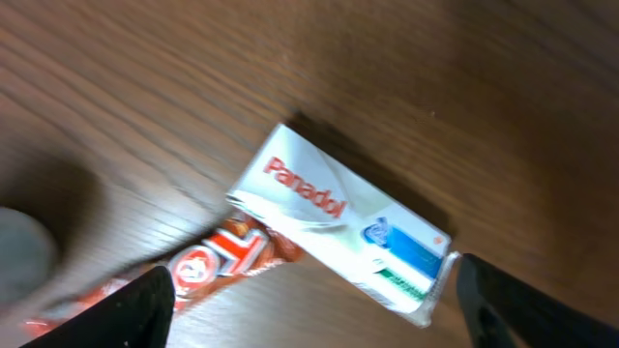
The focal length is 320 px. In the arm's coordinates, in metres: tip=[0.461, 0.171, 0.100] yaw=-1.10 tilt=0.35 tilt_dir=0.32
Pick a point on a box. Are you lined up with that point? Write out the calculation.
Box: at (297, 189)
Spot straight below the gripper: (299, 226)
Gap right in the picture ≈ 0.000 m
Gap up in the picture ≈ 0.019 m
Picture right, in the arm's axes = (cos(yaw), sin(yaw)) = (cos(-1.10), sin(-1.10)) = (0.454, -0.891)
Picture up, in the arm's axes = (-sin(yaw), cos(yaw)) = (0.891, 0.454)
Move = gap right × picture right + gap up × picture up = 0.000 × (0.454, -0.891) + 0.019 × (0.891, 0.454) = (0.017, 0.009) m
New position = tip + move = (0.461, 0.171) + (0.017, 0.009) = (0.478, 0.180) m
Distance to move = √(0.017² + 0.009²) = 0.019 m
Lined up (within 0.02 m)? 0.019 < 0.02, so yes
